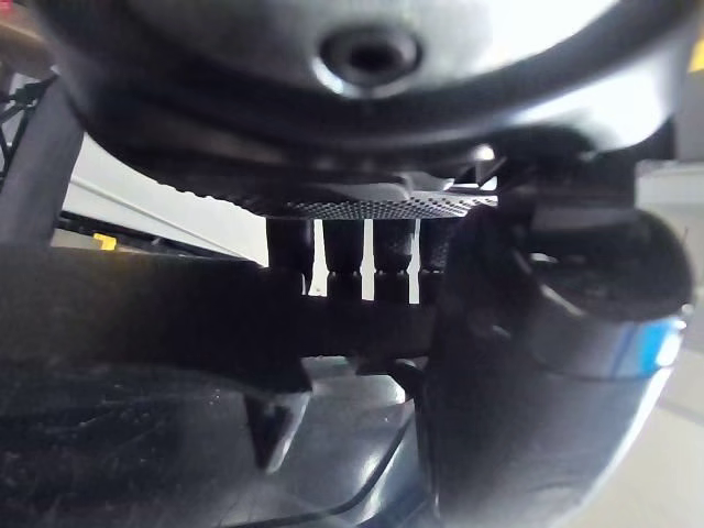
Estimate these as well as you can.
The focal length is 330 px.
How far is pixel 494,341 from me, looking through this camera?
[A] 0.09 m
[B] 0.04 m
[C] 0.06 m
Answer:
C
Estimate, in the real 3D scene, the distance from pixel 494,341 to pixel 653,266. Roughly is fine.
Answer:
0.03 m.
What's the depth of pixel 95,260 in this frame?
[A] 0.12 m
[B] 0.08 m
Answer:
B
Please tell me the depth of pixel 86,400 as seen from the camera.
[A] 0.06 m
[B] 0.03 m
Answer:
A
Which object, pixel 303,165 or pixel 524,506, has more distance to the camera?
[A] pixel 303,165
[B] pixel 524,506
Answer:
B
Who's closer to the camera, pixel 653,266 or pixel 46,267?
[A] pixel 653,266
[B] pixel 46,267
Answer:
A
